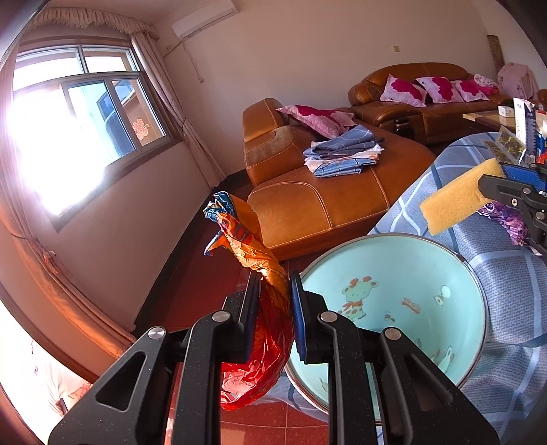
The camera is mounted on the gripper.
> Find the depth of the spot at (191,192). Tell me briefly.
Approximately 7.1 feet.
> Roughly how far is the spot at (241,280) from the spot at (203,241) in the actual scene? Tell me briefly.
They're about 2.4 feet apart.
> Determine the distance from the spot at (238,50) to the spot at (191,192). Tell me briefly.
approx 6.0 feet
